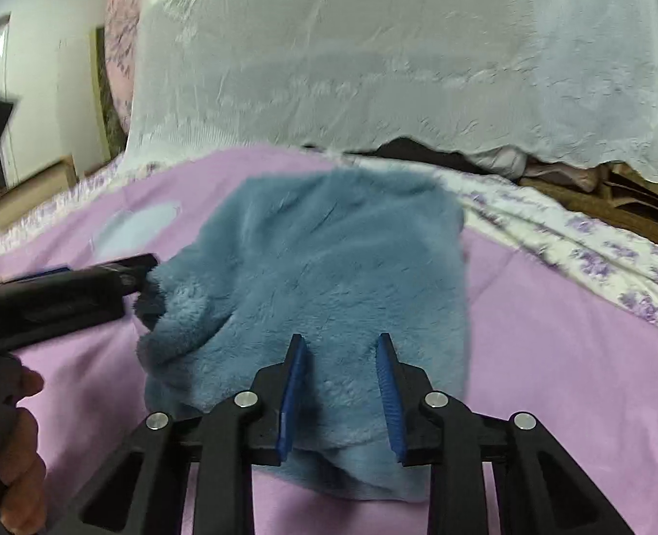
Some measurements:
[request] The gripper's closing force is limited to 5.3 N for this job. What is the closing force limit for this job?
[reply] 5.3 N
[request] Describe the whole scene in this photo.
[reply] A fuzzy blue cloth lies on a light purple fabric surface, with white floral-patterned fabric behind it. Black gripper jaws with blue inner pads reach in from the bottom, and another black gripper with a person's fingers beside it is at the left. A worn, pale wall fills much of the background.
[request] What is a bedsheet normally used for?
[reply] It is used to cover a mattress so that people have a clean, comfortable surface to lie on.
[request] I'd like to know which is nearer the camera: the bedspread at x=557, y=374 or the spot at pixel x=335, y=499. Answer in JSON.
[reply] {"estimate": "spot at pixel x=335, y=499"}
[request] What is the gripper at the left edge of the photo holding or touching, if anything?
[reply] It appears to be gripping or touching the edge of the fuzzy blue cloth.
[request] For this image, is the camera closer to the spot at pixel x=183, y=441 or not, when compared with the spot at pixel x=208, y=168? Answer in JSON.
[reply] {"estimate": true}
